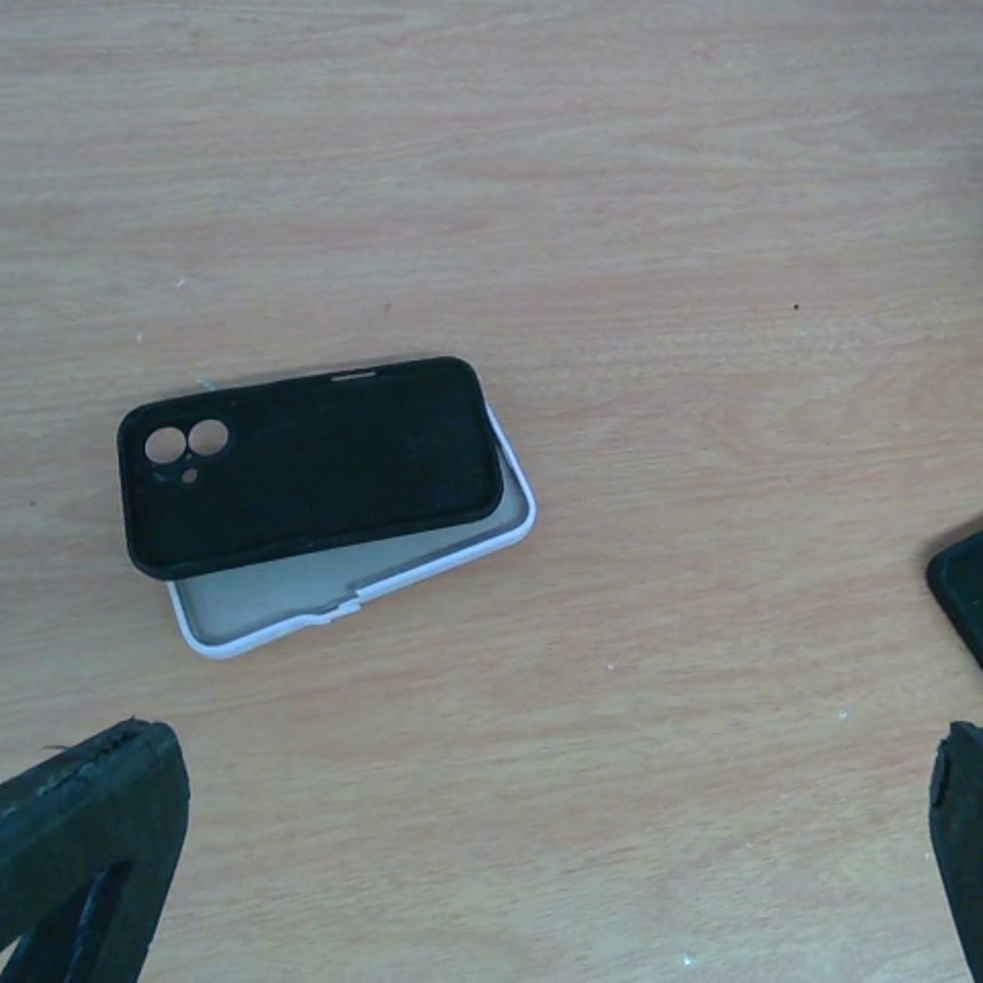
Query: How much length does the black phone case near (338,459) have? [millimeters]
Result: 152 millimeters
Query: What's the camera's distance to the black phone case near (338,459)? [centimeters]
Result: 34.0 centimeters
